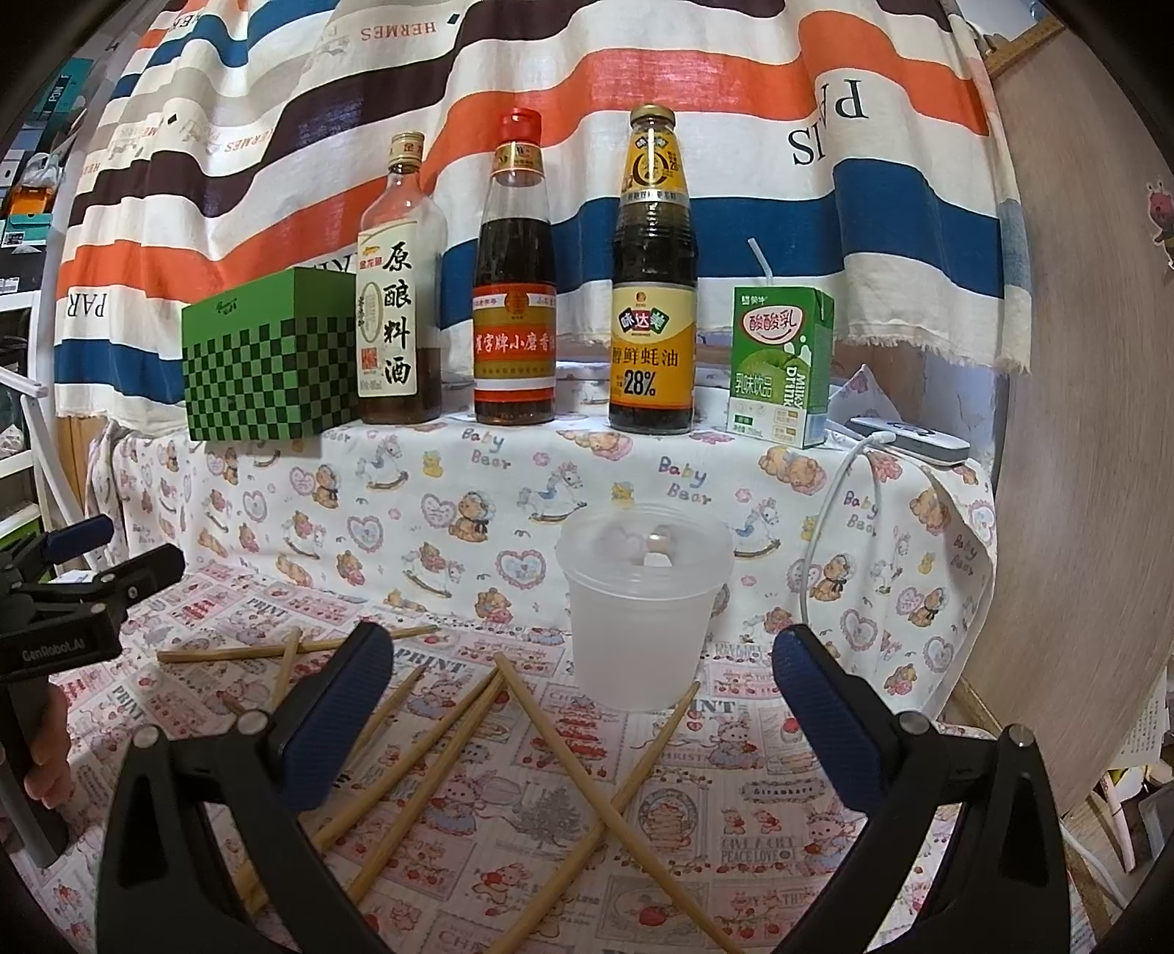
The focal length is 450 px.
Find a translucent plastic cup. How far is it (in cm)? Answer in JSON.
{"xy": [646, 571], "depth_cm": 20.5}
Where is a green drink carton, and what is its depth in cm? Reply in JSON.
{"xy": [784, 329], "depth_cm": 26.1}
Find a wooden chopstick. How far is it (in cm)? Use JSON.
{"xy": [609, 816], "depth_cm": 16.4}
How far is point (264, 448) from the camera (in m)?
0.318
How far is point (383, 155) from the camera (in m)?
0.317
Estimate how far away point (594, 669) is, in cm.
24.0
